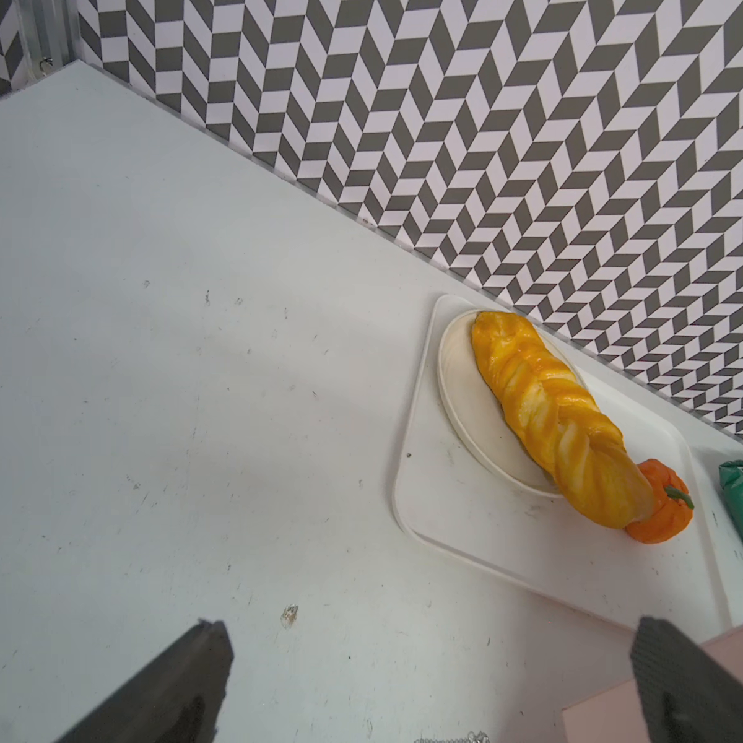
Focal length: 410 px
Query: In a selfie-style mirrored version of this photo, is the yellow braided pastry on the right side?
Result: no
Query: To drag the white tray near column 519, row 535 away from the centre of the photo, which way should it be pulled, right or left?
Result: right
